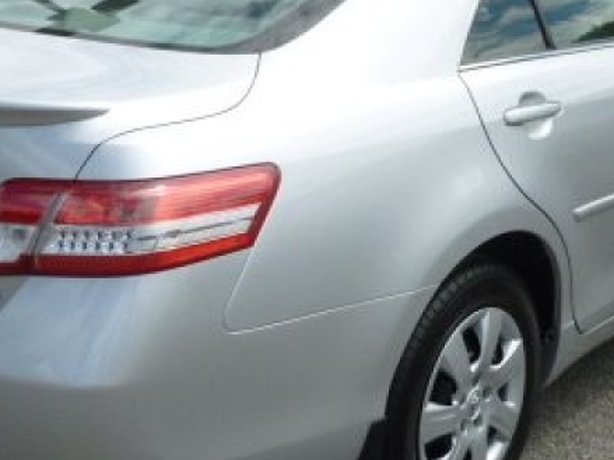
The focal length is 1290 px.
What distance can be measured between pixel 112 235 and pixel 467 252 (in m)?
0.90

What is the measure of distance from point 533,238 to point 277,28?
864 mm

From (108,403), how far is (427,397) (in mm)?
861

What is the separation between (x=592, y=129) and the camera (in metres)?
3.39

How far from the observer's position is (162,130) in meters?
2.45

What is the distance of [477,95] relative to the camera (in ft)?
9.99

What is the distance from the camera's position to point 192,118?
250 cm

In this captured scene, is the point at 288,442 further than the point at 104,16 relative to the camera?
No

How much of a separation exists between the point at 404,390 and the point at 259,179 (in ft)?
2.11

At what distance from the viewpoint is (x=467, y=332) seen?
10.0 ft

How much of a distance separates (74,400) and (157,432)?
0.17 meters

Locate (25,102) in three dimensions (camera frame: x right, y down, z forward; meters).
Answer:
(-0.53, -0.24, 2.45)

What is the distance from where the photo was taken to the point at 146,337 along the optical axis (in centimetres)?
237

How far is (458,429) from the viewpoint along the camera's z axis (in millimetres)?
3076

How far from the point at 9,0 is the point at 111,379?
137 cm

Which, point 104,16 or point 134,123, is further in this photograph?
point 104,16

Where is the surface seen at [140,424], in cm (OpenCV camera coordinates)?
(-31, 36, 239)

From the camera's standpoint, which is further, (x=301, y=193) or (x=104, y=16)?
(x=104, y=16)

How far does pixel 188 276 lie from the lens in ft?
7.88

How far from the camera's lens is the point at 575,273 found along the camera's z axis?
134 inches

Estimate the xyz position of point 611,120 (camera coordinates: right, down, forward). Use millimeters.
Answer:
(819, -293, 3472)
